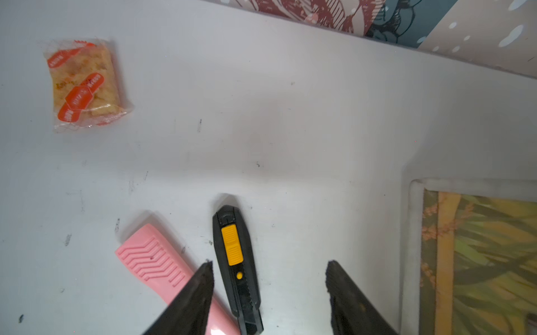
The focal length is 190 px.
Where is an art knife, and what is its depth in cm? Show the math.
Location: (237, 267)
Edges: (221, 273), (255, 267)
Span in pixels = sqrt((255 - 221)**2 + (273 - 267)**2) = 35 px
Real span ~ 3.1 cm
Depth = focal length * real span / span in pixels = 190 * 3.1 / 35 = 16.8 cm
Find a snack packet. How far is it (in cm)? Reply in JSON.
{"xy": [84, 84], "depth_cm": 17.3}
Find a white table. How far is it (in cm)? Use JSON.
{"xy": [290, 115], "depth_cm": 21.7}
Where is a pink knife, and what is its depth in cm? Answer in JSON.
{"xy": [154, 261], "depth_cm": 15.9}
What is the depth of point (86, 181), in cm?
17.6
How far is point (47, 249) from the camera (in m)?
0.162
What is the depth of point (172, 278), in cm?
16.0
